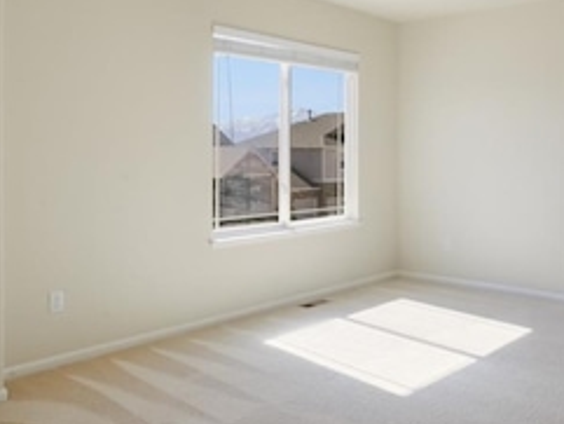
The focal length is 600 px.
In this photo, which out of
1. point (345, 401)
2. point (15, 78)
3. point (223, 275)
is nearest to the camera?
point (345, 401)

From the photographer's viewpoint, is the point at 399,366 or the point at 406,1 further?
the point at 406,1

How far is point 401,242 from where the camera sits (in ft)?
19.3

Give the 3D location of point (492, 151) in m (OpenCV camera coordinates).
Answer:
(1.89, -0.54, 5.03)

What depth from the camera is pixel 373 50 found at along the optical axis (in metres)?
5.50

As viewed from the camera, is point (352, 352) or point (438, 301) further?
point (438, 301)

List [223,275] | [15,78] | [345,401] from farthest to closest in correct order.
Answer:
[223,275] > [15,78] > [345,401]

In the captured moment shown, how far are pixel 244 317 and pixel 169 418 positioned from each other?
164cm

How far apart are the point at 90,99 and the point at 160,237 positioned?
3.22 feet

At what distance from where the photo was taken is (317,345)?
3931 mm

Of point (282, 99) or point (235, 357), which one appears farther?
point (282, 99)

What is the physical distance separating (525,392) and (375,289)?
2423 mm

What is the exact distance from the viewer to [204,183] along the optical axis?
4444 millimetres

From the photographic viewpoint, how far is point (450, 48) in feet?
17.3

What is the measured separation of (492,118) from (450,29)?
0.96m

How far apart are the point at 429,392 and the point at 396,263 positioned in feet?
9.45

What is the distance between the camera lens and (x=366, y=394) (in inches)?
123

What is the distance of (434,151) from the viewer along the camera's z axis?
549 centimetres

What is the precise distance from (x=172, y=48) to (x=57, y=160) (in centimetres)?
102

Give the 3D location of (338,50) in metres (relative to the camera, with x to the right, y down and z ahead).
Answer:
(0.53, -1.43, 5.19)

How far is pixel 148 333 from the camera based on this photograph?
13.9ft

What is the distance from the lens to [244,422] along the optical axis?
116 inches

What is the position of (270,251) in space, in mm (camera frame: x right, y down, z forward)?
(-25, 288, 4875)
